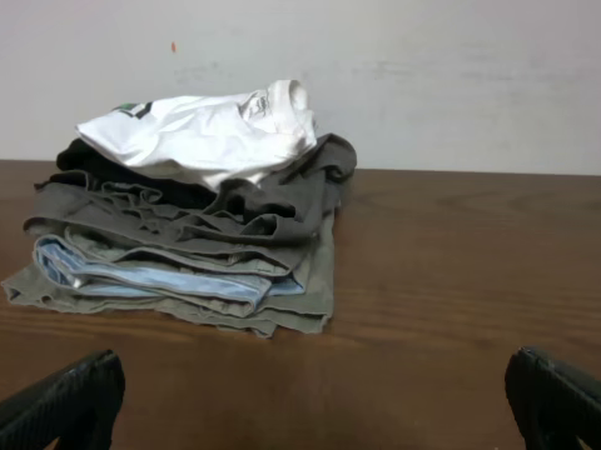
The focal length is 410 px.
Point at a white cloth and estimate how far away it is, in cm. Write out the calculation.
Position in the image: (190, 139)
Endpoints: (108, 157), (313, 125)
Size in pixels = √((313 − 108)² + (157 − 125)²) = 207 px
True size ≈ 19.5 cm
Depth = focal length × true size ÷ size in pixels = 410 × 19.5 ÷ 207 = 38.6 cm
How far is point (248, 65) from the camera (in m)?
0.548
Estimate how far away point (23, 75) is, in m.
0.552
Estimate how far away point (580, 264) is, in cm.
42.2
